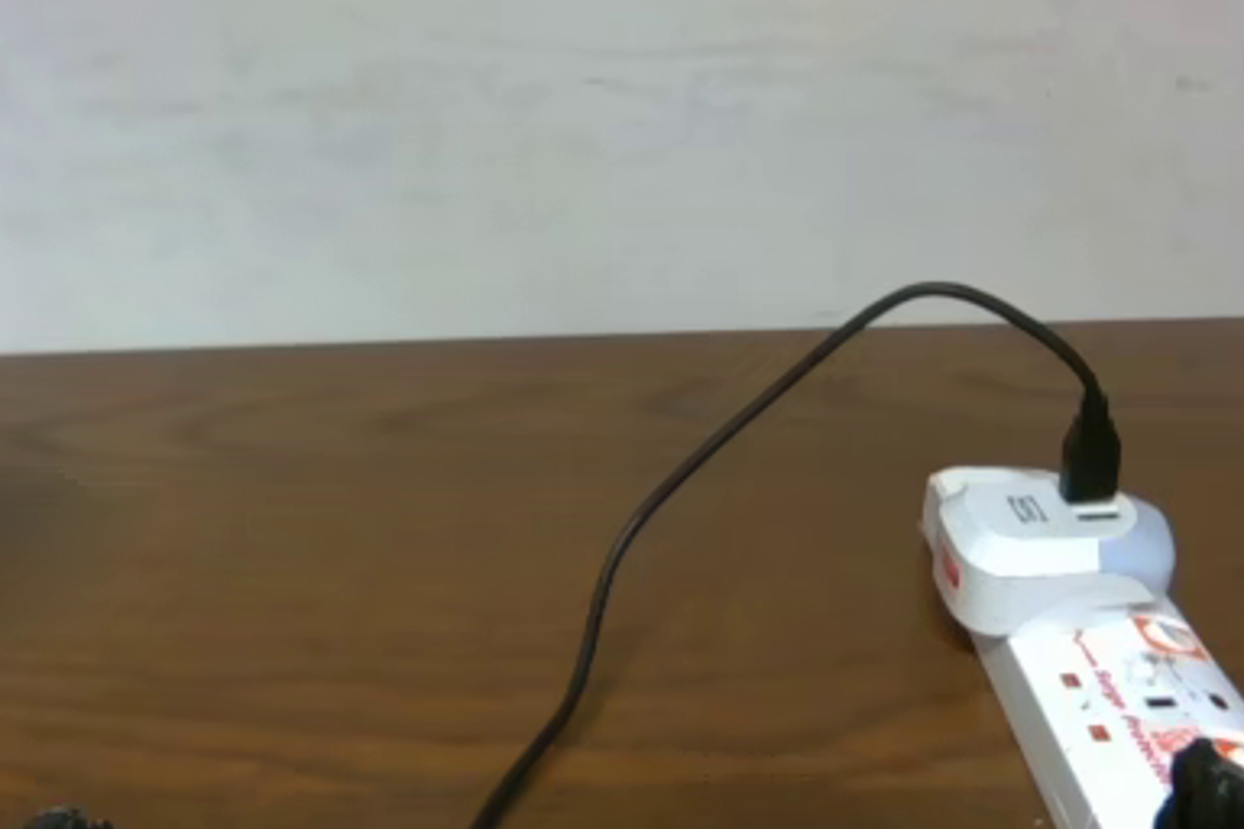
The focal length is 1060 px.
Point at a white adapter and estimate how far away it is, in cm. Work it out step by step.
Position in the image: (1054, 568)
Endpoints: (1018, 740), (1205, 650)
Apparent size = √((1205 - 1018)² + (740 - 650)²) = 208 px
Actual size ≈ 6.7 cm
Distance from the camera = focal length · actual size / apparent size = 1060 · 6.7 / 208 = 34.1 cm
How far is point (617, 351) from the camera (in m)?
0.602
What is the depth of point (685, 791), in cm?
31.9
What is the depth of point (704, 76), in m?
0.549
